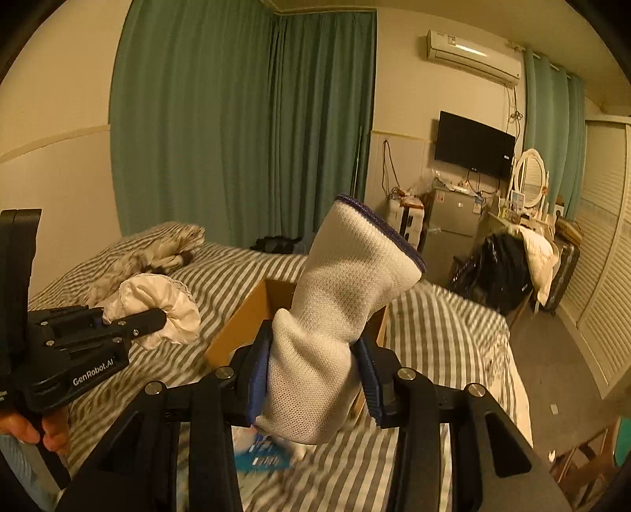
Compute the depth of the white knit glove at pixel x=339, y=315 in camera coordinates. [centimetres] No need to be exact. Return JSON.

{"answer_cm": 10}

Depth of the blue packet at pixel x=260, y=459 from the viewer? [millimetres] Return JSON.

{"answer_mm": 233}

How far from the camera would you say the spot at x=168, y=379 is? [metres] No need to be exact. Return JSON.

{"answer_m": 0.29}

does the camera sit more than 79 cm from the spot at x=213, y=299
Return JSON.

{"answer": false}

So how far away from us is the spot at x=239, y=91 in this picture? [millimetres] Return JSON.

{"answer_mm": 1414}

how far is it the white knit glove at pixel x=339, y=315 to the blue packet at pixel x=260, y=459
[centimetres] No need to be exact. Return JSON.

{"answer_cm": 28}

